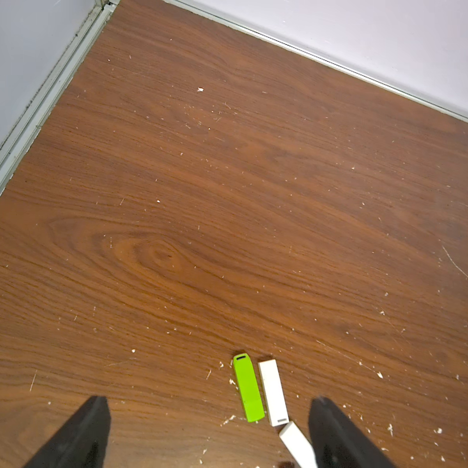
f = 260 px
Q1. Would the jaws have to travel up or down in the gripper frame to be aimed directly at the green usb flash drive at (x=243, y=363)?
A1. Down.

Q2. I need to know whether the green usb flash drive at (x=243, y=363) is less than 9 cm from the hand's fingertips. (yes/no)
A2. No.

